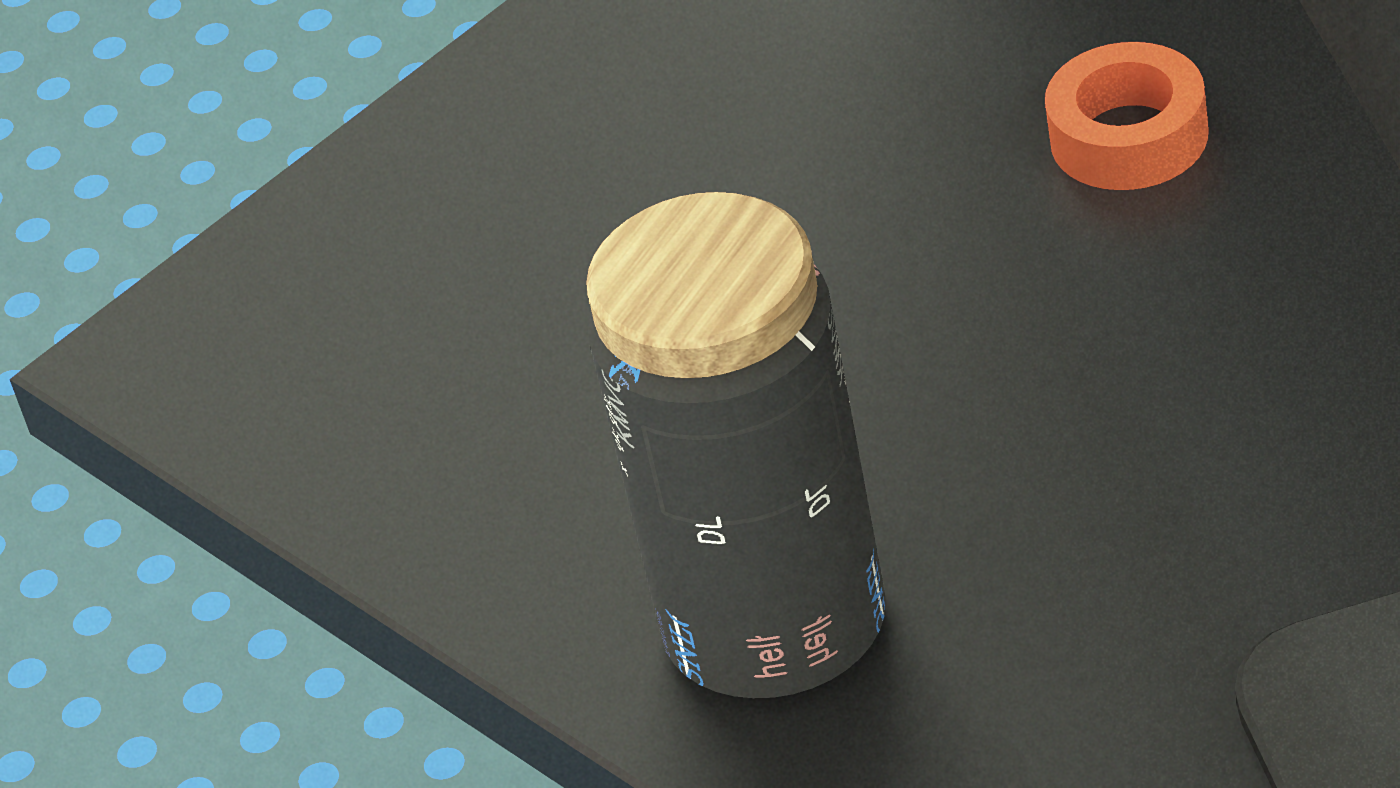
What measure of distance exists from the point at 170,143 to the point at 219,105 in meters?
0.048

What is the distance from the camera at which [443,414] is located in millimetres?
1343

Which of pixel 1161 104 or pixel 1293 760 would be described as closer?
pixel 1293 760

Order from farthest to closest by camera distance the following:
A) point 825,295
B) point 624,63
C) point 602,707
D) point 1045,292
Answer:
point 624,63 > point 1045,292 > point 602,707 > point 825,295

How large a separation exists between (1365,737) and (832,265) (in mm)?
275

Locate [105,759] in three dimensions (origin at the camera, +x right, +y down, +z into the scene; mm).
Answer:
(-361, 222, 2534)

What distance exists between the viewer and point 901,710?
48.15 inches

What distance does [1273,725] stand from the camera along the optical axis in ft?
3.883

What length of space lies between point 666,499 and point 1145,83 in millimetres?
296

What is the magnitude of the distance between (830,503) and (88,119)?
1.868 metres

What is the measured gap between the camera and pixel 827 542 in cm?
119.4

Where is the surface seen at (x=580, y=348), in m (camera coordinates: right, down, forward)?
(-0.039, -0.015, 1.355)

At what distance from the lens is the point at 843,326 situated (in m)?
1.343

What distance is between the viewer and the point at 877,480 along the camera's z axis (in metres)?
1.292

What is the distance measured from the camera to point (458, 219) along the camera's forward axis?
141.0 centimetres

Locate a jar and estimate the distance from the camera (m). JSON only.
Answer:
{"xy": [736, 443], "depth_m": 1.153}

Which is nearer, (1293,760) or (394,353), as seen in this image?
(1293,760)

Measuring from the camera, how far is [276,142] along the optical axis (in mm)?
2928
